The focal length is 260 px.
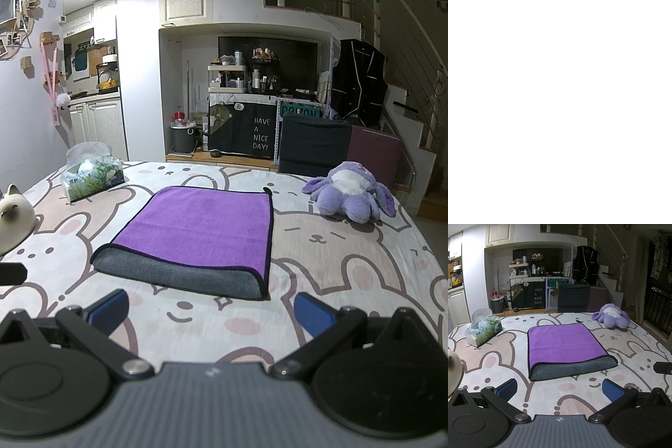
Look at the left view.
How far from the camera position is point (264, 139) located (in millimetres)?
2210

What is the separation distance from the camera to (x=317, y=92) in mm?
2112

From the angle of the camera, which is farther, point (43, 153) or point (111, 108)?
point (111, 108)

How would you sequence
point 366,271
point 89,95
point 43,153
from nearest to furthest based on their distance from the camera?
point 366,271 → point 43,153 → point 89,95

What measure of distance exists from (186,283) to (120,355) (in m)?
0.327

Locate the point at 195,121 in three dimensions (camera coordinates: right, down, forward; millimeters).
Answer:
(-276, -1000, 2360)

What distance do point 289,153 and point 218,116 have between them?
1146 millimetres

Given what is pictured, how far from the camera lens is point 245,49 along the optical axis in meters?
2.069

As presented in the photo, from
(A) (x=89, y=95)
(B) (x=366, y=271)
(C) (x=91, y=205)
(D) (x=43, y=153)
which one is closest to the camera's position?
(B) (x=366, y=271)

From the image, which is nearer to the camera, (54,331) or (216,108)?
(54,331)

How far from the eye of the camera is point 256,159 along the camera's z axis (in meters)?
2.322

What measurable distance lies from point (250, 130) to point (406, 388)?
2.342 meters

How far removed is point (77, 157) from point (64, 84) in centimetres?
83.8

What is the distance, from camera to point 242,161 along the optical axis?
2.299 metres

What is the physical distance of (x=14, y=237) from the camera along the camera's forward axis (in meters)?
0.444

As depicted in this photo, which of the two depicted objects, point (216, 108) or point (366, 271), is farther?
point (216, 108)

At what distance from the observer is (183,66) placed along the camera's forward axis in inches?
89.87

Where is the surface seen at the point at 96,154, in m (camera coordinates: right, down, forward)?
(-0.365, -0.205, 0.656)

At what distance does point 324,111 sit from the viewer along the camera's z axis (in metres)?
1.887

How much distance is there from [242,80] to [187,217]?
195.1 centimetres

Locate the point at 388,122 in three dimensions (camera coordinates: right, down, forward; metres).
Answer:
(1.418, -0.883, 1.746)

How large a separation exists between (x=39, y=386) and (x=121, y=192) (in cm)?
67.5

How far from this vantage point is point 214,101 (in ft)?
7.007
